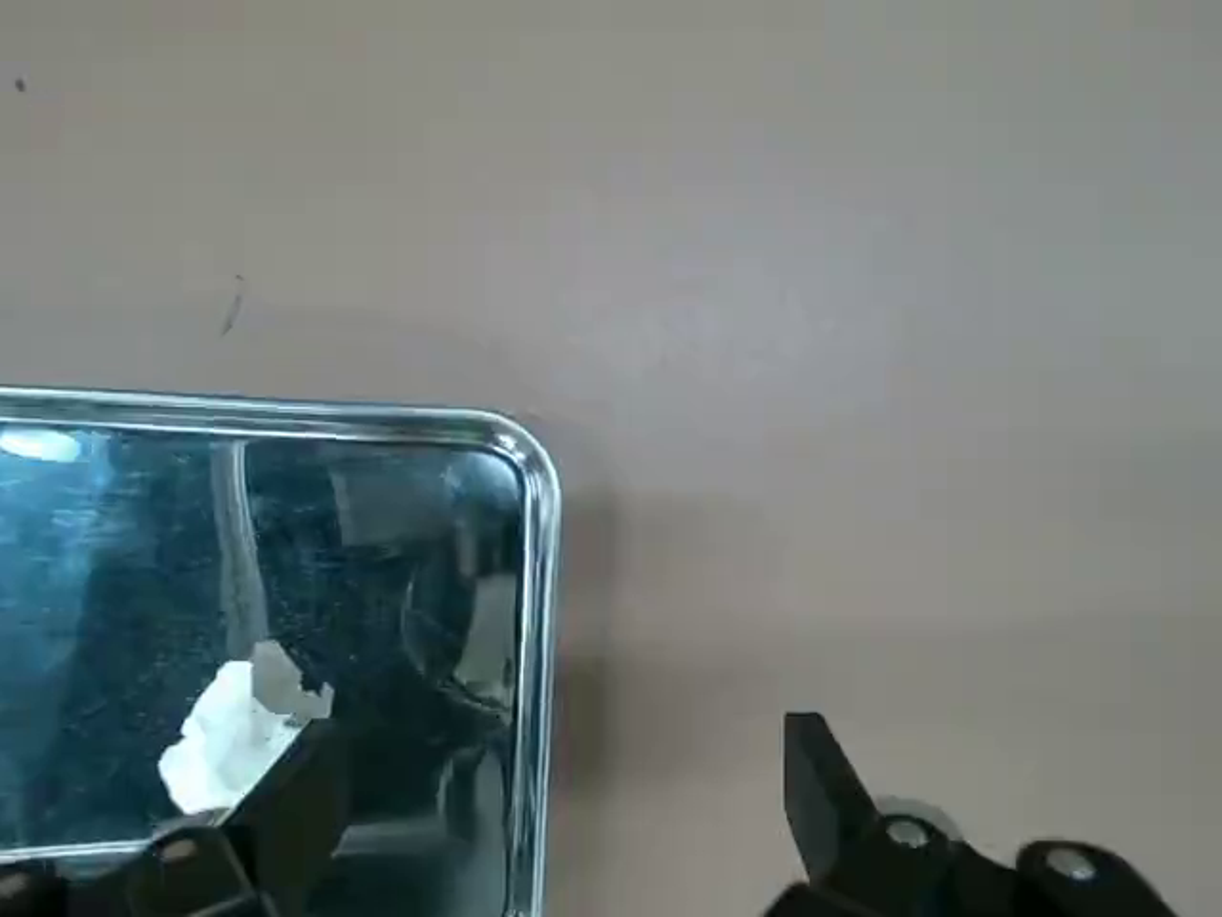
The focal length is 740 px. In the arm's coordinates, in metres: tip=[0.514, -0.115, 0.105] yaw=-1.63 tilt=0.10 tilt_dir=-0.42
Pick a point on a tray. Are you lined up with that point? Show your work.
Tray: at (180, 530)
Spot straight below the gripper: (580, 611)
Gap right in the picture ≈ -0.132 m
Gap up in the picture ≈ 0.030 m
Picture right, in the arm's axes = (cos(yaw), sin(yaw)) = (cos(-1.63), sin(-1.63)) = (-0.059, -0.998)
Picture up, in the arm's axes = (-sin(yaw), cos(yaw)) = (0.998, -0.059)
Move = gap right * picture right + gap up * picture up = -0.132 * (-0.059, -0.998) + 0.030 * (0.998, -0.059) = (0.038, 0.130) m
Goal = tip + move = (0.514, -0.115) + (0.038, 0.130) = (0.552, 0.015) m
Length of the move = sqrt(0.038^2 + 0.130^2) = 0.135 m
Lined up (within 0.02 m)? 0.135 >= 0.02, so no
